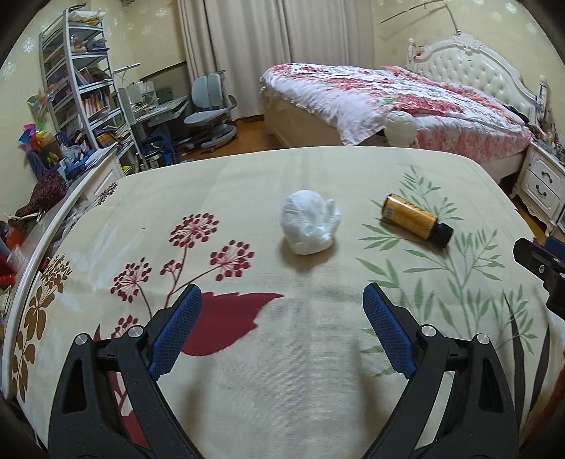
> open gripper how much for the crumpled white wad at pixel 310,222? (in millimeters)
Around 47 millimeters.
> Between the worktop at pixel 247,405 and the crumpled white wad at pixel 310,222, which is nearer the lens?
The worktop.
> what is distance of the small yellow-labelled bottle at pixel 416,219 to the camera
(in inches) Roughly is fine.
Around 6 inches.
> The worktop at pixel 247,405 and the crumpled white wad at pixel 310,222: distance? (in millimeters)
Around 132 millimeters.
